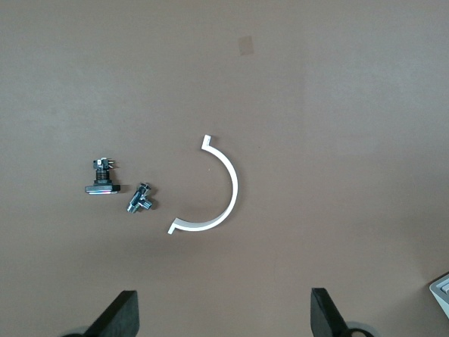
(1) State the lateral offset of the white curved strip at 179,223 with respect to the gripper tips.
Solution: For the white curved strip at 179,223: 4.5 in left.
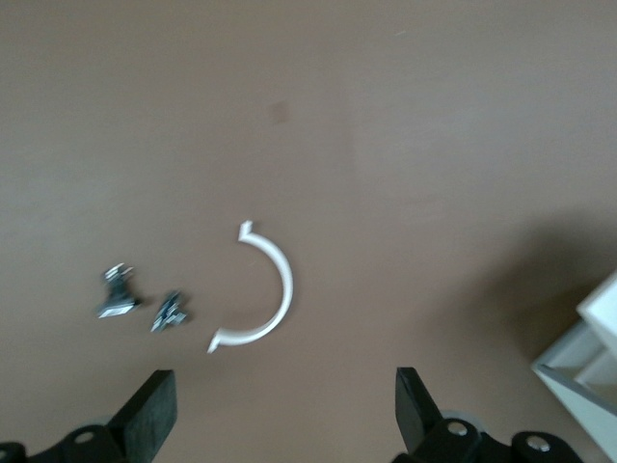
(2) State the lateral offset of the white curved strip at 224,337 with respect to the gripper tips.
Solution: For the white curved strip at 224,337: 4.7 in left.
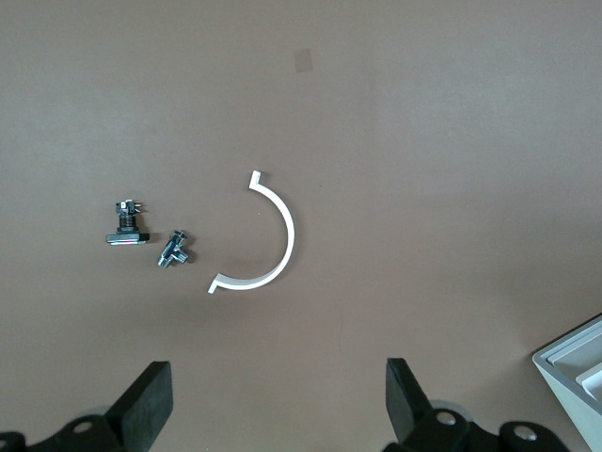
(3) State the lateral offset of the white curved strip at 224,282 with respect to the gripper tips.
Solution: For the white curved strip at 224,282: 4.4 in left.
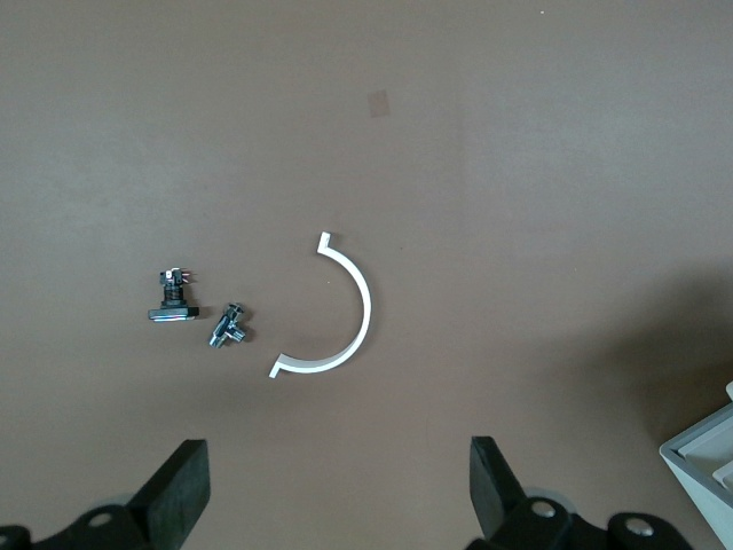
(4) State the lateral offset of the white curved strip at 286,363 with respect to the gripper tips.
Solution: For the white curved strip at 286,363: 3.8 in left.
